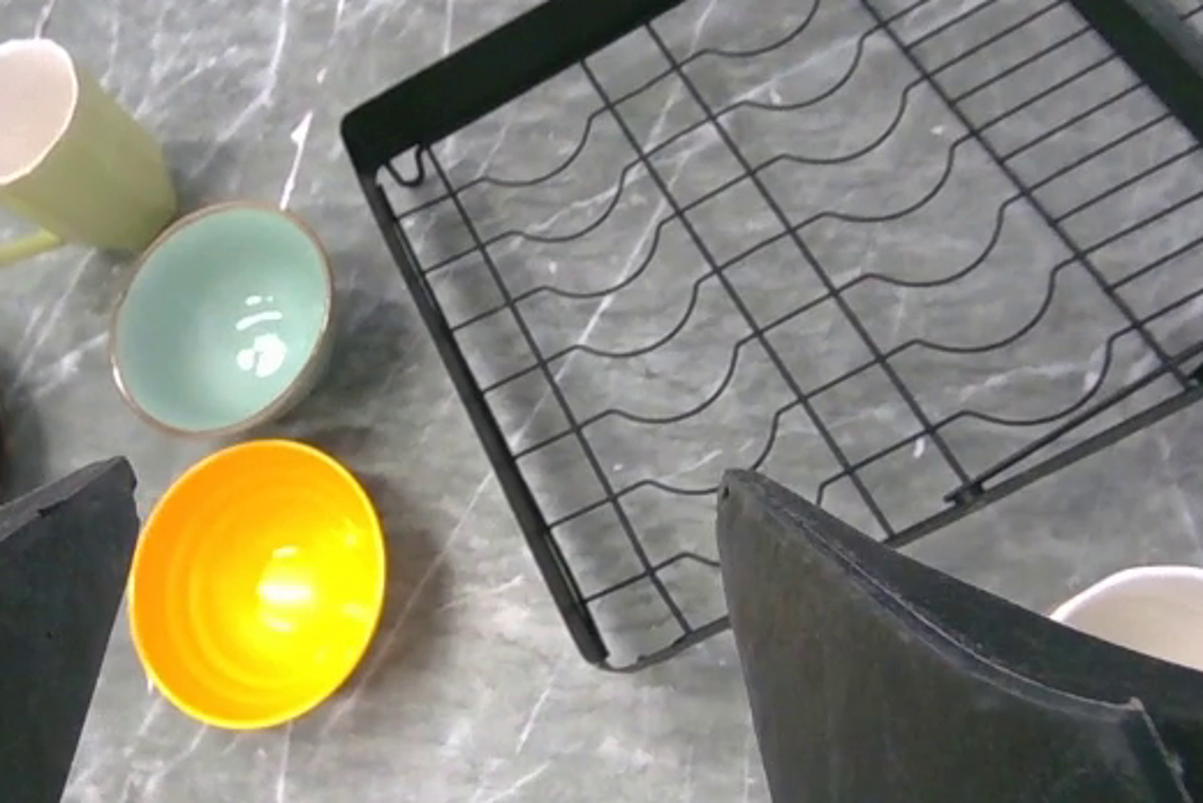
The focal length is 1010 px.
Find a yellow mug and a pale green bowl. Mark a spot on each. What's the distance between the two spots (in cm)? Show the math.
Yellow mug: at (47, 153), depth: about 48.2 cm
Pale green bowl: at (225, 306), depth: about 52.0 cm
Difference in the image plane: about 10.6 cm
Depth difference = 52.0 - 48.2 = 3.8 cm
Total distance = sqrt(difference in the image plane^2 + depth difference^2) = sqrt(10.6^2 + 3.8^2) = 11.3 cm
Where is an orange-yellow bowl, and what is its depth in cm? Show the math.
Location: (257, 558)
Opposite edges: (221, 726), (292, 443)
Size in the image = sqrt((292 - 221)^2 + (726 - 443)^2) = 292 px
True size: about 12.7 cm
Distance = focal length * true size / size in the image = 1010 * 12.7 / 292 = 43.9 cm
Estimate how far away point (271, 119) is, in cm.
59.2
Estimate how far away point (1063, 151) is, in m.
0.445
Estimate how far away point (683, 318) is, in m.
0.458
